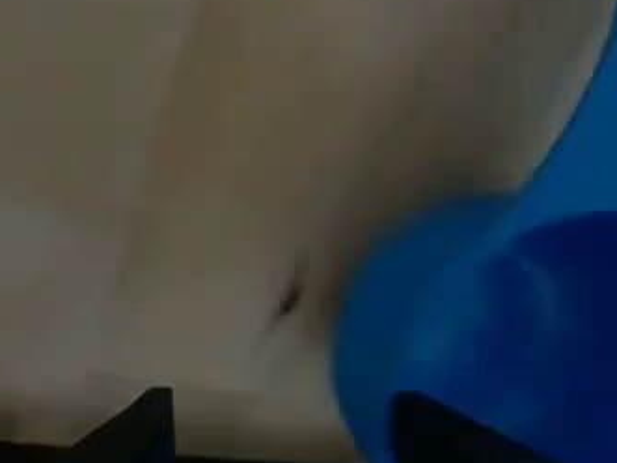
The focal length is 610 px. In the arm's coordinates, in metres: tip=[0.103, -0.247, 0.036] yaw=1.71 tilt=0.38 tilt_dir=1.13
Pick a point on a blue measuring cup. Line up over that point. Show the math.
Blue measuring cup: at (571, 327)
Spot straight below the gripper: (211, 284)
Error right in the image ~ 0.085 m
Error up in the image ~ -0.010 m
Image right, in the arm's axes = (cos(yaw), sin(yaw)) = (cos(1.71), sin(1.71)) = (-0.139, 0.990)
Image up, in the arm's axes = (-sin(yaw), cos(yaw)) = (-0.990, -0.139)
Move = error right * image right + error up * image up = 0.085 * (-0.139, 0.990) + (-0.010) * (-0.990, -0.139) = (-0.002, 0.086) m
Goal = tip + move = (0.103, -0.247) + (-0.002, 0.086) = (0.101, -0.161) m
Distance to move = sqrt((-0.002)**2 + 0.086**2) = 0.086 m
Already lined up (within 0.02 m)? 0.086 >= 0.02, so no
